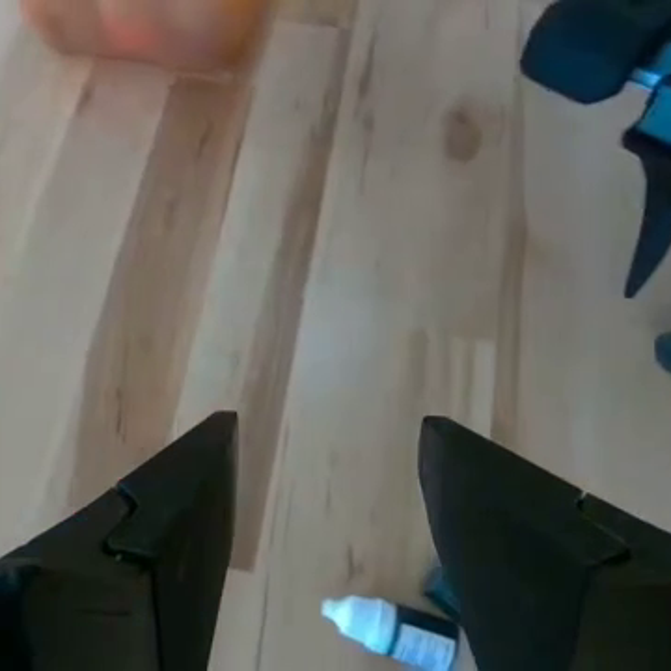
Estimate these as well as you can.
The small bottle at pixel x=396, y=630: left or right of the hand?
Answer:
Right.
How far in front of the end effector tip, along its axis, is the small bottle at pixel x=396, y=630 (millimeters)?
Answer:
72 millimeters.
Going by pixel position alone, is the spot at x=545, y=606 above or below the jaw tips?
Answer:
Below.
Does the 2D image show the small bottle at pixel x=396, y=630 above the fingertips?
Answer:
No.
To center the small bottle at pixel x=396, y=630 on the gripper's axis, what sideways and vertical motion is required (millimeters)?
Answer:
Right 30 millimeters, then down 118 millimeters.
